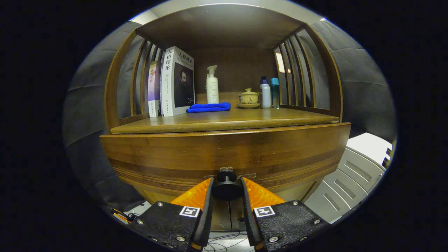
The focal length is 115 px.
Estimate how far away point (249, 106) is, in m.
0.391
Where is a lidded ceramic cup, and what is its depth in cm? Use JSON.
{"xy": [249, 97], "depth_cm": 38.2}
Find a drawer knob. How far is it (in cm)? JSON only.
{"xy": [226, 187], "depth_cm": 11.3}
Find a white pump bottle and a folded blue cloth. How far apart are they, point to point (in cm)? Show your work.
White pump bottle: at (212, 85), depth ≈ 38.1 cm
Folded blue cloth: at (209, 107), depth ≈ 36.2 cm
Gap across the image ≈ 9.9 cm
Depth gap = 38.1 − 36.2 = 1.9 cm
Total distance = √(gap across the image² + depth gap²) = √(9.9² + 1.9²) = 10.1 cm
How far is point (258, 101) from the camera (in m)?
0.407
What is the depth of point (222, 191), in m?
0.112
